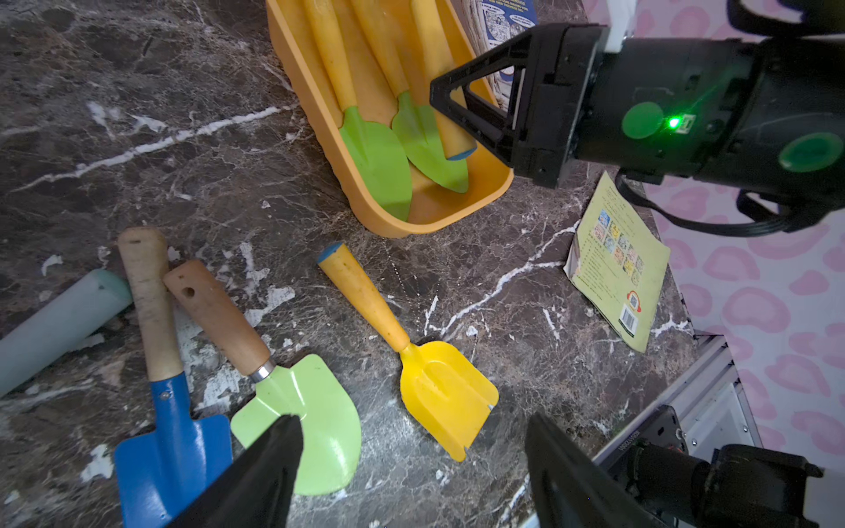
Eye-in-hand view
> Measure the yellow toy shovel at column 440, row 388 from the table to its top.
34 mm
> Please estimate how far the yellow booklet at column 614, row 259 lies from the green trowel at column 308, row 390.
423 mm
